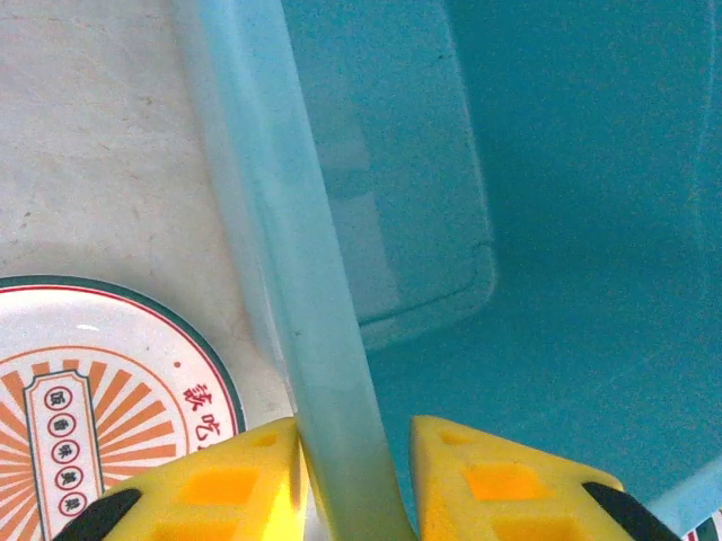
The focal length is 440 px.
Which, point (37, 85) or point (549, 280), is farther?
point (549, 280)

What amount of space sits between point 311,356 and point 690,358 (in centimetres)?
20.0

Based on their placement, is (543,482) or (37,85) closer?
(543,482)

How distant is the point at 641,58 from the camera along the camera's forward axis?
0.223m

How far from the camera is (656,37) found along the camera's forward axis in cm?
21.6

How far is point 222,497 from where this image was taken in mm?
70

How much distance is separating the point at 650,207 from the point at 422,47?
173mm

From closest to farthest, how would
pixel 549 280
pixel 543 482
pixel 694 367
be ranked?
1. pixel 543 482
2. pixel 694 367
3. pixel 549 280

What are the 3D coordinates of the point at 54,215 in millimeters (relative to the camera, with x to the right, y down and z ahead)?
(-146, -27, 213)

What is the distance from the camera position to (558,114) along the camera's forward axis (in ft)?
0.869

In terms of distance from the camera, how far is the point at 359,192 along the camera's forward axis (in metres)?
0.278

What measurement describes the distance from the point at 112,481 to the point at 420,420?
0.202 meters

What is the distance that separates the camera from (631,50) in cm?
22.5

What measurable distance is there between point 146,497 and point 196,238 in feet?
0.637

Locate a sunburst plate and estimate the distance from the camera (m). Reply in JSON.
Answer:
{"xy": [102, 406], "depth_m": 0.217}

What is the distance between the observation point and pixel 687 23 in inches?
8.00

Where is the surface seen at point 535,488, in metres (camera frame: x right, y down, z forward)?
(0.027, 0.032, 0.065)

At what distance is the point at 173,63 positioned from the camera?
0.778 feet
